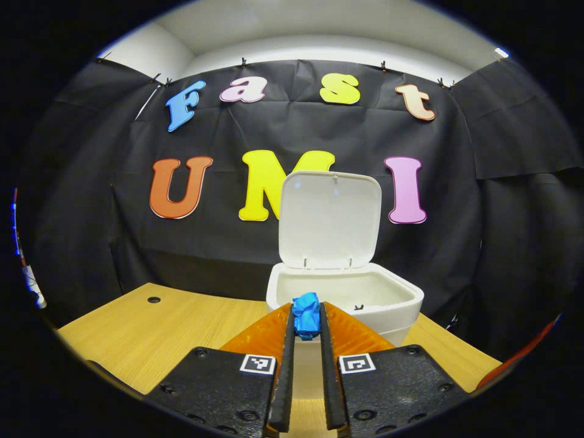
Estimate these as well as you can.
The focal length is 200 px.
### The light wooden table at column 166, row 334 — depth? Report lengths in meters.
The camera is 0.328 m from the light wooden table at column 166, row 334.

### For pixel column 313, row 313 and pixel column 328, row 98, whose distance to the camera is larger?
That would be pixel column 328, row 98.

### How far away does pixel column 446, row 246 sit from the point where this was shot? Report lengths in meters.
0.598 m.

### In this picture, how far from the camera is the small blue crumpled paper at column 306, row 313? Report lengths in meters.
0.123 m from the camera.

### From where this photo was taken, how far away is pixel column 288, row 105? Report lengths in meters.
The camera is 0.672 m from pixel column 288, row 105.

